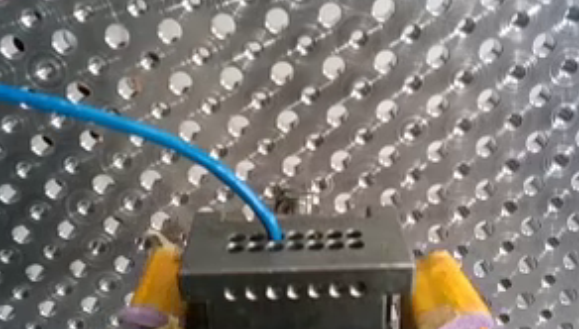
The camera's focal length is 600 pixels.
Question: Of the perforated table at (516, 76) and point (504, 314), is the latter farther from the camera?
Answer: yes

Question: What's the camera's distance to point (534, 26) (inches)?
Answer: approximately 8.9 inches

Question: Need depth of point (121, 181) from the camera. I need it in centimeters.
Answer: approximately 25.1 centimeters

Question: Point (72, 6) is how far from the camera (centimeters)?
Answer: approximately 22.2 centimeters

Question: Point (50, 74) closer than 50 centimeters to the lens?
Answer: yes

